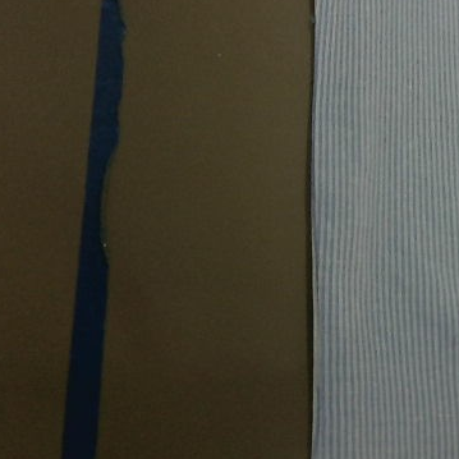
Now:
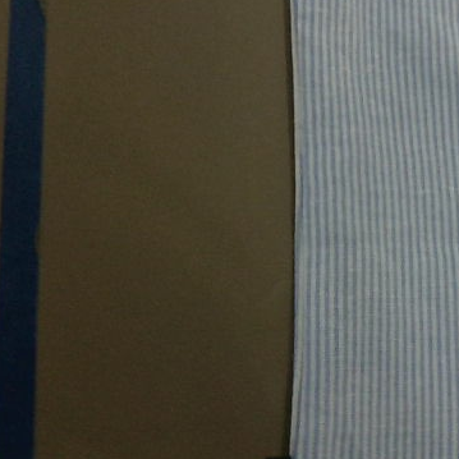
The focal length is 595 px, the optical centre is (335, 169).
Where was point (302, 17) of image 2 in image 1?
[322, 266]
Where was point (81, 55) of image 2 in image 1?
[140, 303]
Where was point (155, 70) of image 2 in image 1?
[201, 316]
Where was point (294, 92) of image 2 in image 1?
[314, 333]
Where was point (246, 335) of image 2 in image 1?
out of view
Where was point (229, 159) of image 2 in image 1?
[259, 395]
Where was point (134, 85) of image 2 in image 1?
[183, 329]
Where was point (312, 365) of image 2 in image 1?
out of view
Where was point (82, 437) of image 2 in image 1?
out of view
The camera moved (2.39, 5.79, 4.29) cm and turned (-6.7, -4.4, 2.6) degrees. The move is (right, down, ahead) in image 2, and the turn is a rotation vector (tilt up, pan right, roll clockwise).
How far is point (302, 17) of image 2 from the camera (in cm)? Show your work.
Same point in image 1: (322, 266)
Lens distortion: small
With the camera's turn undone = (322, 266) rotated by (6.7, 4.4, -2.6) degrees = (370, 195)
Parallax in y = 195 - 17 = 178 px
Pixels from centre = 195 - 169 = 26 px
Depth = (focal length · move down - pixels from centre · move ahead) / parallax = (595 · 5.79 - 26 · 4.29) / 178 = (3445.05 - 111.54) / 178 = 3333.51 / 178 = 18.7 cm
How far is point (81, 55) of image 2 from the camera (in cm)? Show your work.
Same point in image 1: (140, 303)
Lens distortion: small
With the camera's turn undone = (140, 303) rotated by (6.7, 4.4, -2.6) degrees = (197, 237)
Parallax in y = 237 - 55 = 182 px
Pixels from centre = 237 - 169 = 68 px
Depth = (focal length · move down - pixels from centre · move ahead) / parallax = (595 · 5.79 - 68 · 4.29) / 182 = (3445.05 - 291.72) / 182 = 3153.33 / 182 = 17.3 cm
